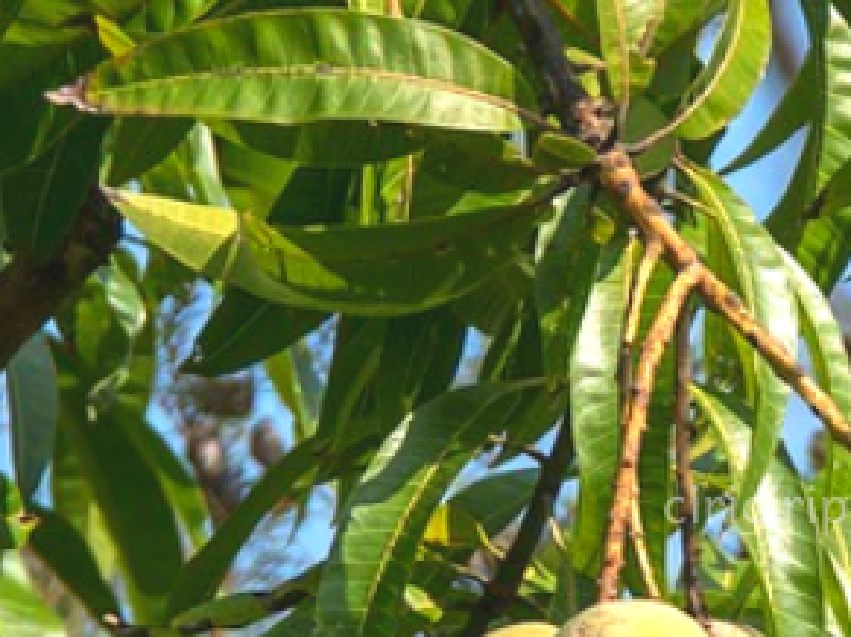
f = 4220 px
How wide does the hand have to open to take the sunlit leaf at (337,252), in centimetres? 4 centimetres
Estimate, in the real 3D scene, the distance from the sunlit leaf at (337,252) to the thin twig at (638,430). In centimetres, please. 28 centimetres
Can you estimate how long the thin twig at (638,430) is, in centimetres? 13 centimetres
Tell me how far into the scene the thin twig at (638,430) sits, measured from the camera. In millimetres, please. 1657 millimetres
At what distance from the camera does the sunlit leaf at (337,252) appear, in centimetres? 188 centimetres
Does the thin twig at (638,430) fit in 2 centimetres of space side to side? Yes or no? yes
